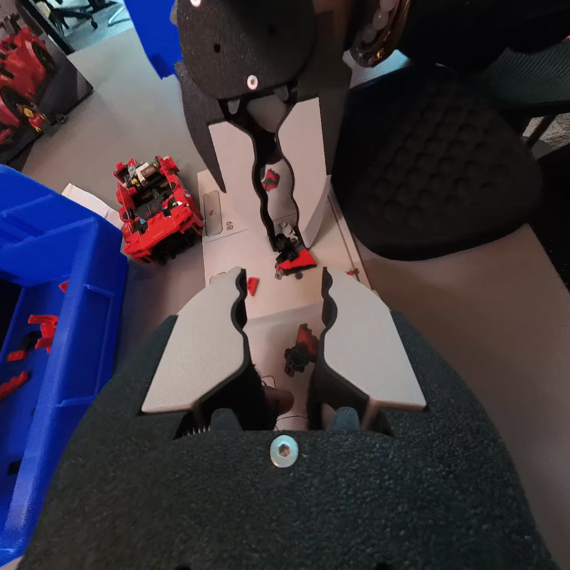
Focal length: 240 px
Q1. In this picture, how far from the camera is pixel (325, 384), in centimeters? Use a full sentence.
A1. The distance from the camera to pixel (325, 384) is 7.3 centimeters.

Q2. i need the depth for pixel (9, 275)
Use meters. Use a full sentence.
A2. Pixel (9, 275) has a depth from the camera of 0.238 meters.

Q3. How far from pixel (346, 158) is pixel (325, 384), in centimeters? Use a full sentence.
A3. Pixel (325, 384) and pixel (346, 158) are 18.4 centimeters apart.

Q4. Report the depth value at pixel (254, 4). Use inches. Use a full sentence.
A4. The depth of pixel (254, 4) is 4.5 inches.

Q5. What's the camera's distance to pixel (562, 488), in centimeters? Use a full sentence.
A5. In this image, the depth of pixel (562, 488) is roughly 11.2 centimeters.

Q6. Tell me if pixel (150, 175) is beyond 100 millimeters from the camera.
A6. Yes.

